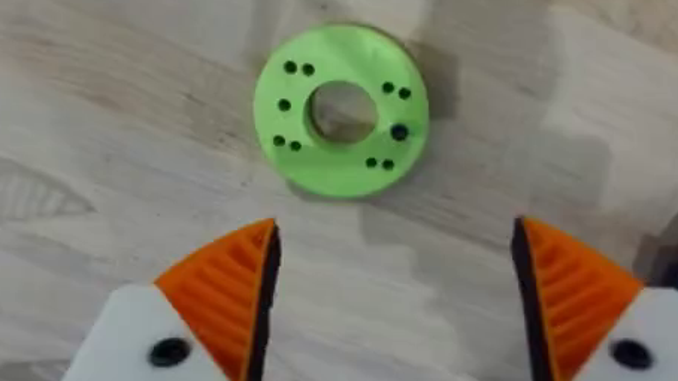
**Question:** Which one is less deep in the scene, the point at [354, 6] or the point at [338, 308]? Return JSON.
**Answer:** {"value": "point at [354, 6]"}

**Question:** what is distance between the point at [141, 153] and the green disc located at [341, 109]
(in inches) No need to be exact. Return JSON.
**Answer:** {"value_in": 5}

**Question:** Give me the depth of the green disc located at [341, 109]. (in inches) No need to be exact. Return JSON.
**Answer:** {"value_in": 11}

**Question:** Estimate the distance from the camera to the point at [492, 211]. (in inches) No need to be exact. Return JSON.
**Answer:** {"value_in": 12}

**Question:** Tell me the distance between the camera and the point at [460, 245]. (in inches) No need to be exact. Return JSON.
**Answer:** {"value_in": 12}

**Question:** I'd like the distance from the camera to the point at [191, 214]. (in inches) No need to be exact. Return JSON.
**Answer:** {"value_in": 13}

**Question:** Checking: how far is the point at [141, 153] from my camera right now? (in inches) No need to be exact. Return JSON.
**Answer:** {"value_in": 12}

